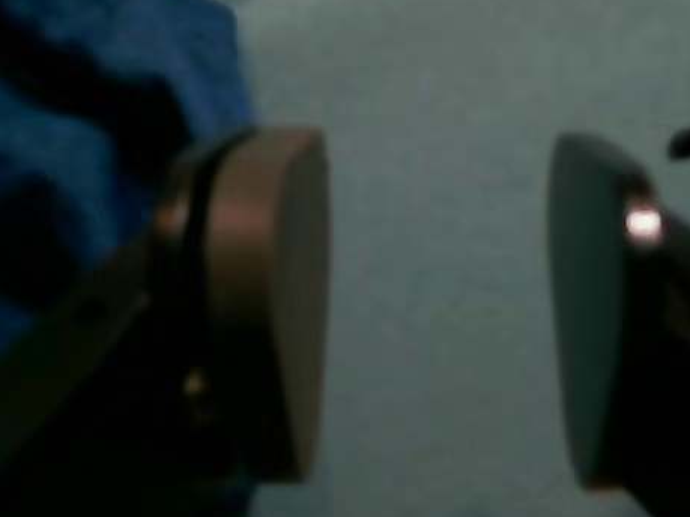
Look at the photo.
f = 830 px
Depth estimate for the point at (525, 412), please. The point at (525, 412) appears at a camera distance of 0.19 m.
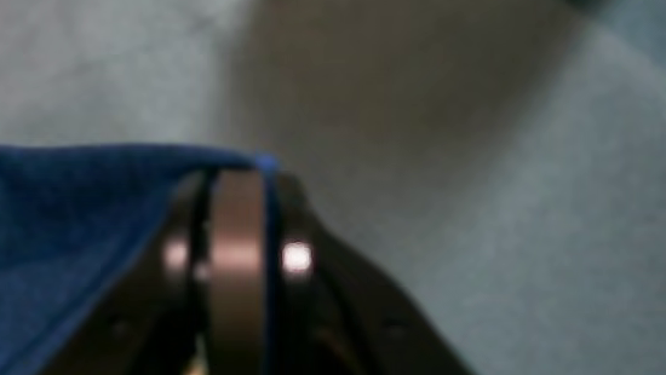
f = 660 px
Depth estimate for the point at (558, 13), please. The point at (558, 13) appears at a camera distance of 0.16 m.
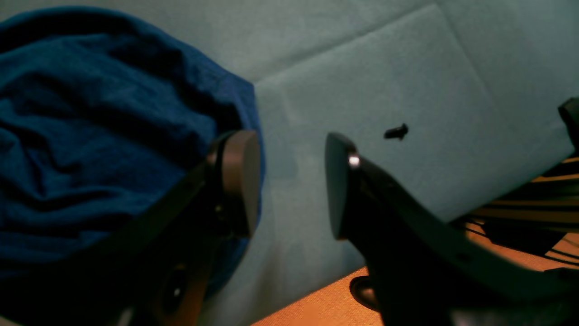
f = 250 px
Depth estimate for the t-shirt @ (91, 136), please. The t-shirt @ (91, 136) appears at a camera distance of 0.18 m.
